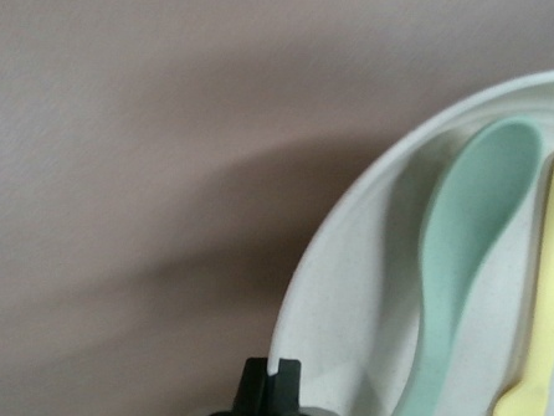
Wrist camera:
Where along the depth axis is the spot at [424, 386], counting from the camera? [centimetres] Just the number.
19.2
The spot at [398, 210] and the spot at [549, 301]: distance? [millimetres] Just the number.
83
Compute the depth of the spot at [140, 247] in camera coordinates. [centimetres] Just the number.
22.0
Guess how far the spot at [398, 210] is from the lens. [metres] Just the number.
0.184
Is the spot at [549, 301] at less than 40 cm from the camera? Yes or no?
Yes
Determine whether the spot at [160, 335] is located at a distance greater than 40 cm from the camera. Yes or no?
No
